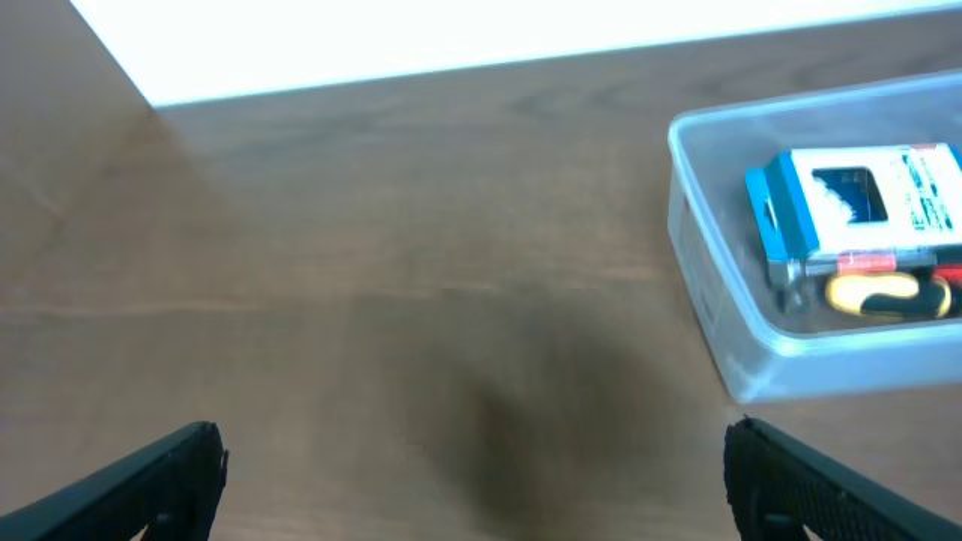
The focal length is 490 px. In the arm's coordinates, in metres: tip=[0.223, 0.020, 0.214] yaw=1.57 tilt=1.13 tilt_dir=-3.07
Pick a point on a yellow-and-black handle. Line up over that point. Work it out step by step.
Yellow-and-black handle: pixel (887, 293)
Spot straight below the gripper: below the image
Error right in the image: about 0.234 m
Error up in the image: about 0.149 m
Image right, in the arm's axes = (cos(yaw), sin(yaw)) = (cos(1.57), sin(1.57)) = (0.001, 1.000)
Image up, in the arm's axes = (-sin(yaw), cos(yaw)) = (-1.000, 0.001)
Move = error right * image right + error up * image up = 0.234 * (0.001, 1.000) + 0.149 * (-1.000, 0.001) = (-0.149, 0.234) m
Goal = tip + move = (0.223, 0.020) + (-0.149, 0.234) = (0.074, 0.254) m
Length of the move = sqrt((-0.149)^2 + 0.234^2) = 0.277 m
Lined up already (within 0.02 m)? 0.277 >= 0.02, so no
